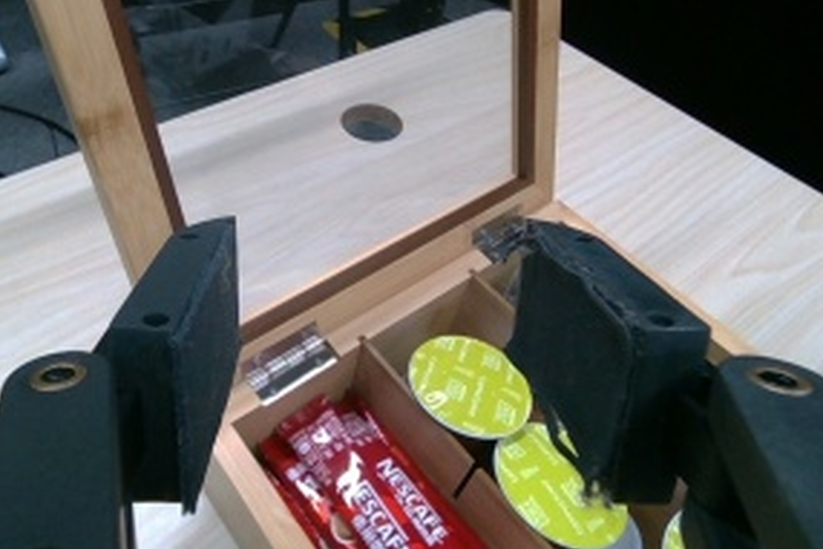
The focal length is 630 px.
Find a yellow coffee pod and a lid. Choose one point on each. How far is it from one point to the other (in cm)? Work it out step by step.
Yellow coffee pod: at (470, 386), depth ≈ 26.2 cm
Lid: at (364, 159), depth ≈ 26.5 cm
Difference across the image ≈ 10.6 cm
Depth difference = 26.5 - 26.2 = 0.3 cm
Total distance = √(difference across the image² + depth difference²) = √(10.6² + 0.3²) = 10.6 cm
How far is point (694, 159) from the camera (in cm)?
50.1
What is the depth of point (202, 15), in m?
0.20
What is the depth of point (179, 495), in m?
0.08
